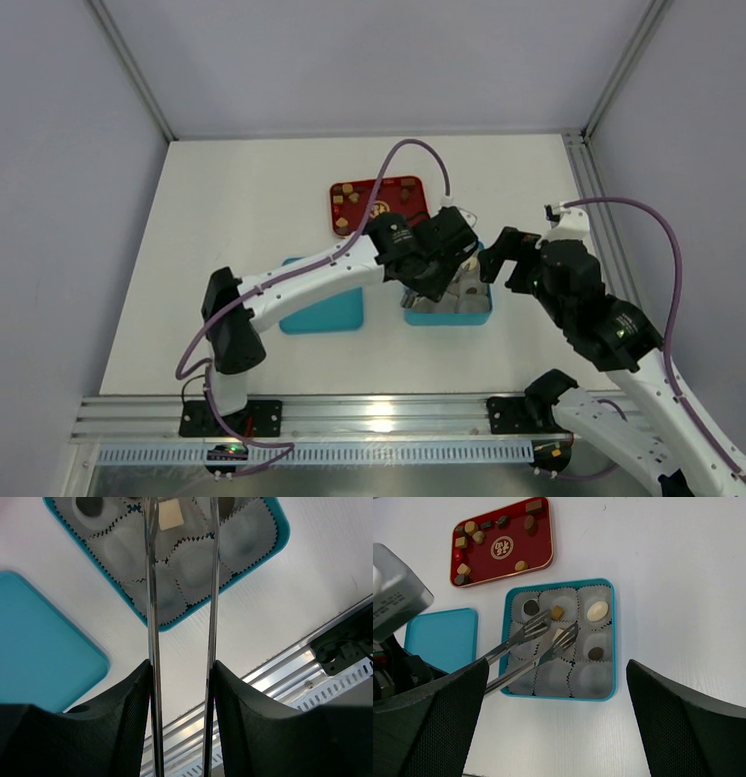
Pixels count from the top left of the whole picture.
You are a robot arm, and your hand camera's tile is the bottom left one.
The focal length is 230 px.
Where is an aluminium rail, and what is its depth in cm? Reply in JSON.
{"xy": [285, 673], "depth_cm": 35.6}
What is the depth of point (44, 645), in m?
0.314
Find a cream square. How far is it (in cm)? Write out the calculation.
Position in the image: (170, 514)
Edge pixels: (158, 517), (180, 511)
Apparent size = sqrt((180 - 158)^2 + (517 - 511)^2) = 23 px
Real size: about 2.4 cm
Distance from the camera = focal length * real size / apparent size = 230 * 2.4 / 23 = 24.0 cm
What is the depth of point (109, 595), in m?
0.296
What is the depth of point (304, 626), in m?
0.329
